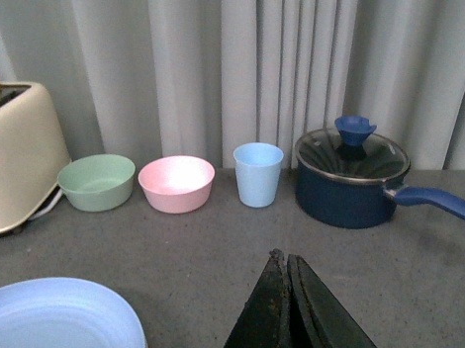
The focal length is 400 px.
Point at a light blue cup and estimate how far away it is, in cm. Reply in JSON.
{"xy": [257, 168], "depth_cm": 56.4}
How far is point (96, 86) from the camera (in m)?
0.628
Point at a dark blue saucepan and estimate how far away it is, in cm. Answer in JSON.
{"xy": [352, 151], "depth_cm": 58.2}
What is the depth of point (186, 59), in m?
0.619
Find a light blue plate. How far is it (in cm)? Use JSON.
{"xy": [57, 344], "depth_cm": 38.6}
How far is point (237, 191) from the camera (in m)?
0.649
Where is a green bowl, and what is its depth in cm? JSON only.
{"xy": [86, 179], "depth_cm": 64.7}
